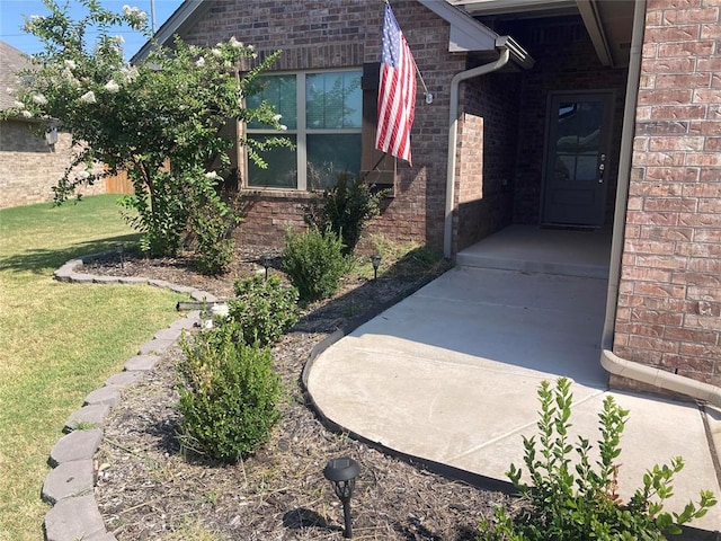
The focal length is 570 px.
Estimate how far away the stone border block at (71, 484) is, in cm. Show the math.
Edge pixels: (41, 489), (94, 472)
True size ≈ 26.1 cm
Apparent size = √((94 − 41)² + (489 − 472)²) = 56 px
Depth = focal length × true size ÷ apparent size = 570 × 26.1 ÷ 56 = 265.7 cm
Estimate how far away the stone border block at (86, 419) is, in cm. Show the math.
Edge pixels: (63, 430), (109, 407)
True size ≈ 30.2 cm
Apparent size = √((109 − 63)² + (430 − 407)²) = 51 px
Depth = focal length × true size ÷ apparent size = 570 × 30.2 ÷ 51 = 337.5 cm
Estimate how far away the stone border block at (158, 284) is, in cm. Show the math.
Edge pixels: (148, 283), (170, 285)
True size ≈ 25.4 cm
Apparent size = √((170 − 148)² + (285 − 283)²) = 22 px
Depth = focal length × true size ÷ apparent size = 570 × 25.4 ÷ 22 = 658.1 cm
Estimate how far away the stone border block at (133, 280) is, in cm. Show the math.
Edge pixels: (118, 280), (148, 280)
True size ≈ 34.2 cm
Apparent size = 148 − 118 = 30 px
Depth = focal length × true size ÷ apparent size = 570 × 34.2 ÷ 30 = 649.8 cm
